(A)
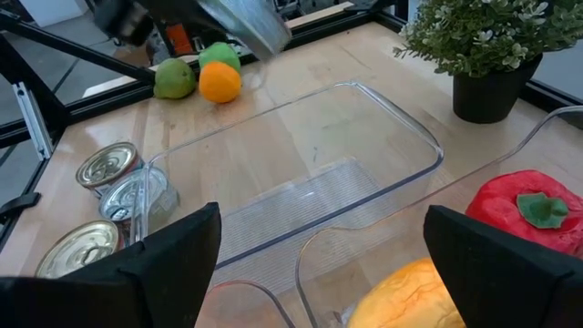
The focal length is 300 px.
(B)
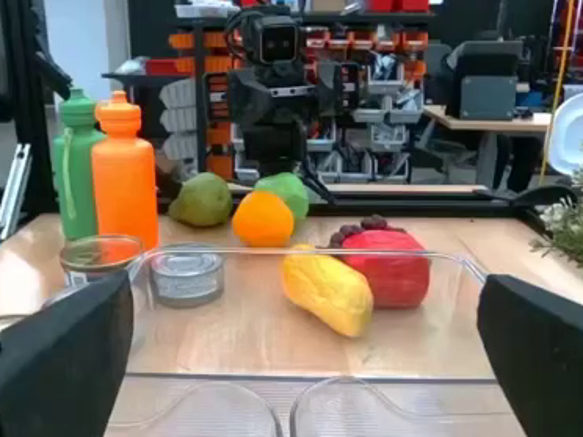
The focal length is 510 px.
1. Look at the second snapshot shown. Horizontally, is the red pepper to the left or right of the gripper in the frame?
right
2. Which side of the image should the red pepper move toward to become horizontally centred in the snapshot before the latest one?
left
